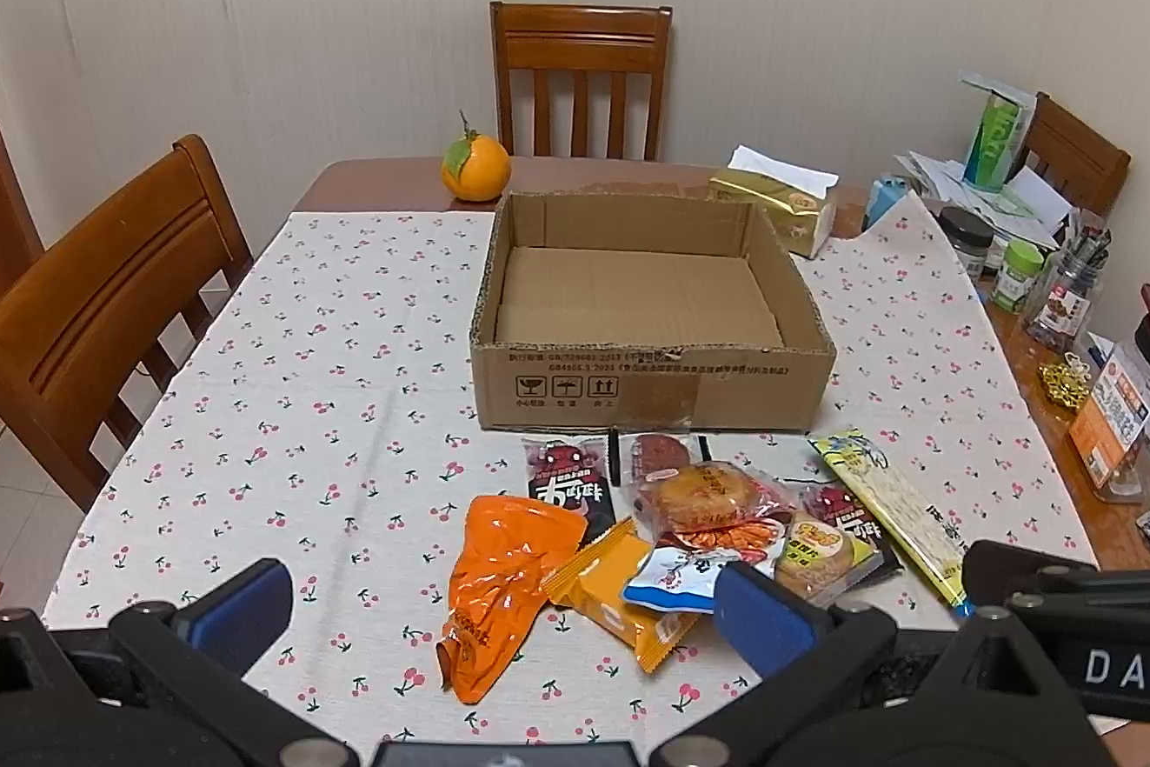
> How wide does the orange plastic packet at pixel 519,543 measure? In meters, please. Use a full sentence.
To fit around the orange plastic packet at pixel 519,543, the fingers should spread 0.055 meters.
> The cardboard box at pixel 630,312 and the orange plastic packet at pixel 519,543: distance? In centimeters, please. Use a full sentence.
distance from the cardboard box at pixel 630,312 to the orange plastic packet at pixel 519,543 is roughly 25.6 centimeters
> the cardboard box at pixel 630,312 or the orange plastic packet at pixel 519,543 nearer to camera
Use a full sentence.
Of the cardboard box at pixel 630,312 and the orange plastic packet at pixel 519,543, the camera is closer to the orange plastic packet.
